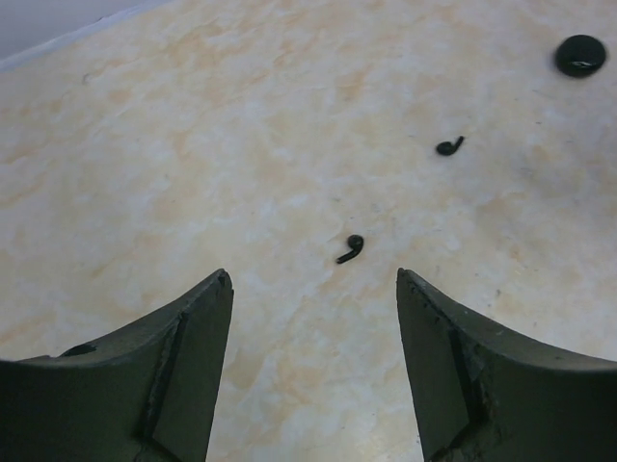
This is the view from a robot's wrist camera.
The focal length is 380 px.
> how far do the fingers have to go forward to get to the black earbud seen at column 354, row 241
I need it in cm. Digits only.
13.3
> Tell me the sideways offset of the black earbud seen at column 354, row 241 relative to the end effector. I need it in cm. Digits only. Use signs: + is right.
3.5
